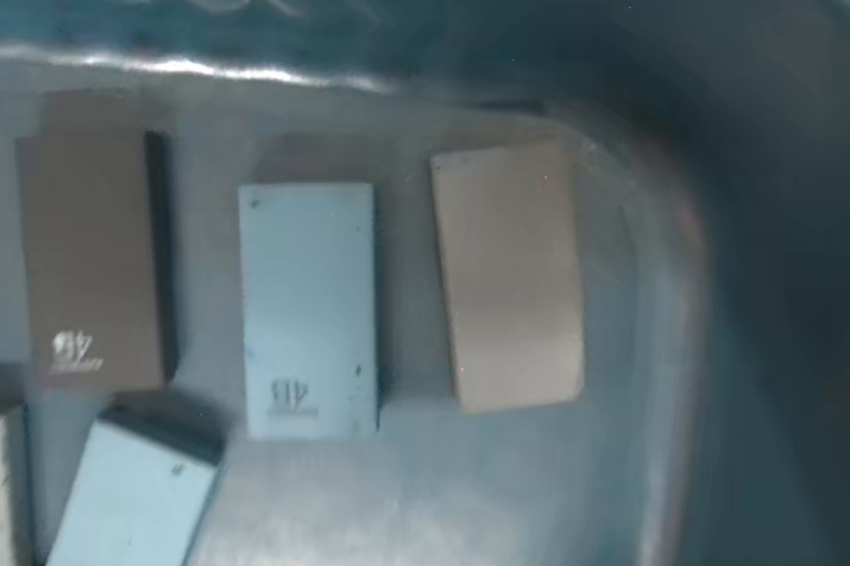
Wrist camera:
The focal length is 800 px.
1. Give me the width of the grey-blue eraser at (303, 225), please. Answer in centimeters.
2.4cm
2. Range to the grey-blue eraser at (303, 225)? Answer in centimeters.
14.5cm
